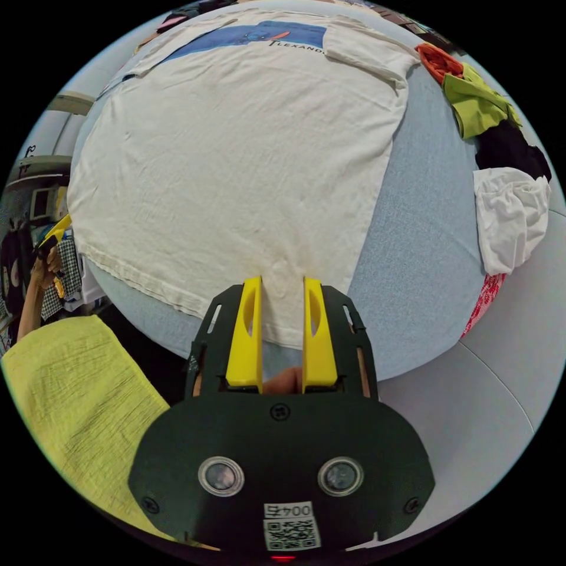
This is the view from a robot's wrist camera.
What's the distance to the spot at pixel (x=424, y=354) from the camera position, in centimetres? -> It's about 24.4 cm away.
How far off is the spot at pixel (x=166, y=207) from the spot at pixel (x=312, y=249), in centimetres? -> Straight line: 19.0 cm.
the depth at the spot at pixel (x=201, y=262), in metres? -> Estimated at 0.184 m.
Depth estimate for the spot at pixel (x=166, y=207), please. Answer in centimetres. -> Approximately 16.1 cm.
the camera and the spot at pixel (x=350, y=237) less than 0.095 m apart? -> no
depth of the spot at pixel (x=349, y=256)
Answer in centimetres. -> I'd say 18.3 cm.
